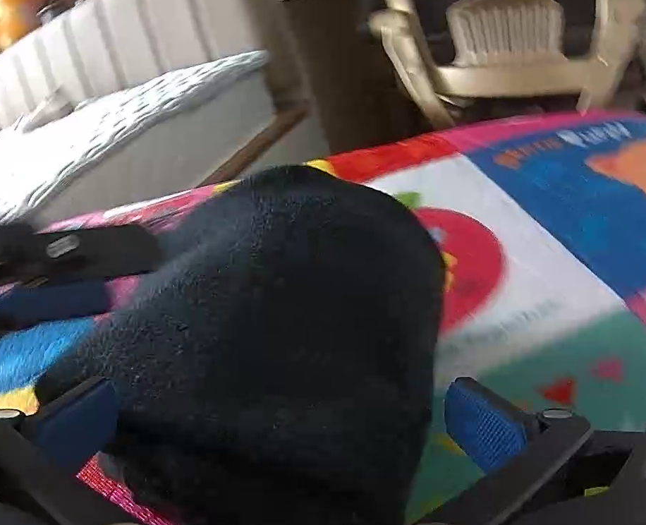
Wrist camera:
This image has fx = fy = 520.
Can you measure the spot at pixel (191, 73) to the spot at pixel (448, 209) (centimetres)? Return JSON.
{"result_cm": 108.0}
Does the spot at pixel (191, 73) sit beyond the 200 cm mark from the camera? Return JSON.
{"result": false}
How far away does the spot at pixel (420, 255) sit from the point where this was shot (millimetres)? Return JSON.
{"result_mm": 195}
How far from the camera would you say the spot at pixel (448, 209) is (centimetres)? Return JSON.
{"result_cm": 31.7}
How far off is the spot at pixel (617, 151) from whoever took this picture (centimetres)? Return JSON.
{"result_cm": 31.9}
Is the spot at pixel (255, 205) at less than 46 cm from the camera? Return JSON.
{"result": true}
